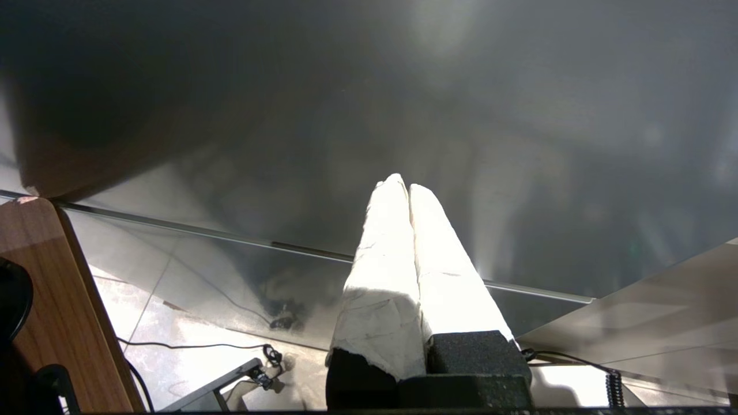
Is the point at (652,31) at a shallower depth than the point at (200,27)?
=> Yep.
Say the depth of the point at (629,23).
=> From the lens, the point at (629,23) is about 11.9 centimetres away.
Distance, the point at (629,23) to the point at (200,27)?
=> The straight-line distance between the point at (629,23) and the point at (200,27) is 16.2 centimetres.
